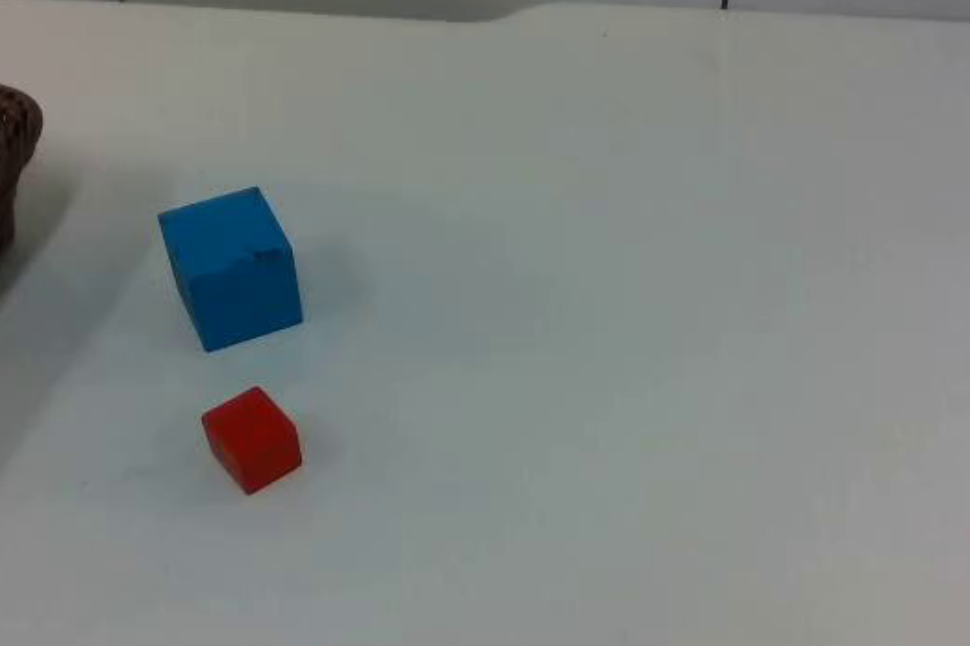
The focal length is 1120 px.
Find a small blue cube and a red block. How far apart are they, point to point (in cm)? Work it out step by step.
Small blue cube: pixel (228, 245), depth ≈ 50.3 cm
Red block: pixel (252, 437), depth ≈ 46.4 cm
Difference in the image plane ≈ 8.7 cm
Depth difference = 50.3 − 46.4 = 3.9 cm
Total distance = √(difference in the image plane² + depth difference²) = √(8.7² + 3.9²) = 9.5 cm
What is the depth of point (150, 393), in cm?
51.6
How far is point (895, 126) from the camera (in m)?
0.633
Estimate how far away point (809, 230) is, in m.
0.578
